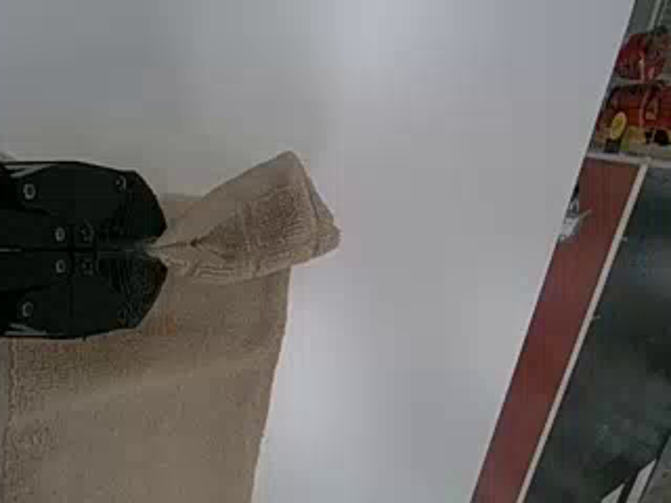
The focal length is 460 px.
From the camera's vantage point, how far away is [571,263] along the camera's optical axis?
8.538 ft

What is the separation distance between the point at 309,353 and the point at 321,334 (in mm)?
17

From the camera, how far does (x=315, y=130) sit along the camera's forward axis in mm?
286

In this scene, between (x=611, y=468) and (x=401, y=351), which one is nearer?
(x=401, y=351)

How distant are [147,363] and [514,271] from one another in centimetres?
37.8

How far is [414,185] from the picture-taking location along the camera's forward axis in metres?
0.35

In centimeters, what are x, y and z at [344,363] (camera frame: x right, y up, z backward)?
(0.7, -9.2, -37.3)

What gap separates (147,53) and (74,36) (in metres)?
0.03

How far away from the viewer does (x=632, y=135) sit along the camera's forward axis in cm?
133.2

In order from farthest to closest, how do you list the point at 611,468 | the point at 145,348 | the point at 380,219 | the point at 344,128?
the point at 611,468
the point at 380,219
the point at 344,128
the point at 145,348

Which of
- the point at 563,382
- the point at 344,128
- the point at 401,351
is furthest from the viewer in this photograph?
the point at 563,382

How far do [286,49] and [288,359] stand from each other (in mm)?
209

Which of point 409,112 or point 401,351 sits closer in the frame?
point 409,112

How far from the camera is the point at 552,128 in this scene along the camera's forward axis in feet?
1.46

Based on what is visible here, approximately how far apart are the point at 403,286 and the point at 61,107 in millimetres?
276

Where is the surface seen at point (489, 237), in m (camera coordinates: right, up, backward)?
(0.147, 0.013, -0.439)

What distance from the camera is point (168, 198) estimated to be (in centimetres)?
24.2

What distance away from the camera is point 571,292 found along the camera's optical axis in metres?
2.69

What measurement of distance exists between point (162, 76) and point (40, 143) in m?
0.07

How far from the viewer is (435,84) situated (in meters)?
0.33

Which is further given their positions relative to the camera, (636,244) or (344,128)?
(636,244)

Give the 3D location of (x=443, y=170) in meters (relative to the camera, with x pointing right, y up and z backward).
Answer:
(0.087, 0.065, -0.369)

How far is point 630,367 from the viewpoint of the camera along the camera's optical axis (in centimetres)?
354.5
